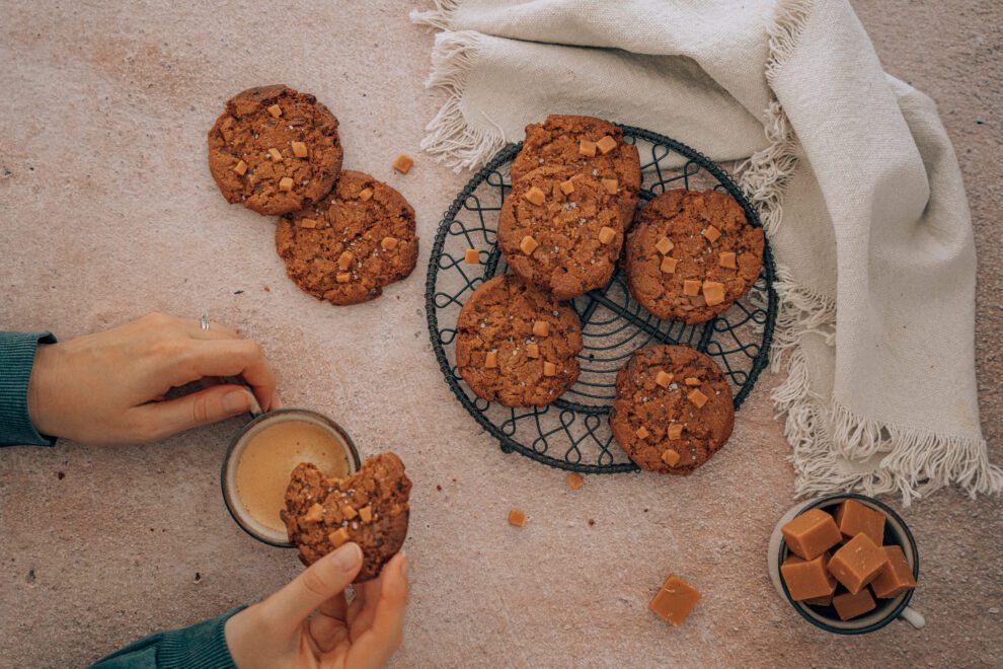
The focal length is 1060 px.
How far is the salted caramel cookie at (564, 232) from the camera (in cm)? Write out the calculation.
Edges: (498, 220), (631, 220)
Actual size: about 7.5 cm
Apparent size = 631 - 498 = 133 px
Depth = focal length * actual size / apparent size = 1060 * 7.5 / 133 = 59.8 cm
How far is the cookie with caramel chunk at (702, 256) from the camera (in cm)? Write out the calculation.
Edges: (623, 258), (763, 258)
Actual size: about 8.1 cm
Apparent size = 763 - 623 = 140 px
Depth = focal length * actual size / apparent size = 1060 * 8.1 / 140 = 61.3 cm
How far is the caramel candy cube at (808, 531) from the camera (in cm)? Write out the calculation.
Edges: (787, 546), (835, 521)
Actual size: about 3.0 cm
Apparent size = sqrt((835 - 787)^2 + (546 - 521)^2) = 54 px
Depth = focal length * actual size / apparent size = 1060 * 3.0 / 54 = 58.9 cm
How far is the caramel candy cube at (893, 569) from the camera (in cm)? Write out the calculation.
Edges: (892, 545), (892, 598)
Actual size: about 2.9 cm
Apparent size = 598 - 545 = 53 px
Depth = focal length * actual size / apparent size = 1060 * 2.9 / 53 = 58.0 cm
